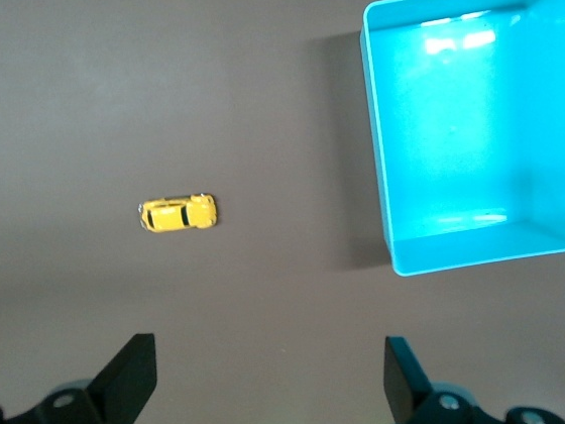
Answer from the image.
Tell me how far into the scene pixel (176, 47) sits, measured from the camera.
Looks like 0.525 m.
What's the distance between pixel (76, 282) and pixel (499, 78)?
I get 0.691 m.
Need depth of pixel (324, 168) from the camera.
It's roughly 0.556 m from the lens.
